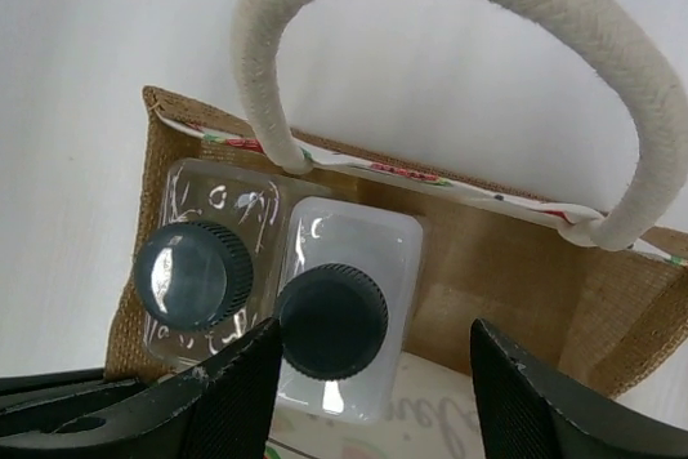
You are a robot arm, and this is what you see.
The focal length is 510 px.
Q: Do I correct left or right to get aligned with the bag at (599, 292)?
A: right
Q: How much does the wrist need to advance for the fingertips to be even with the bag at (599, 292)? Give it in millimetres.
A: 71 millimetres
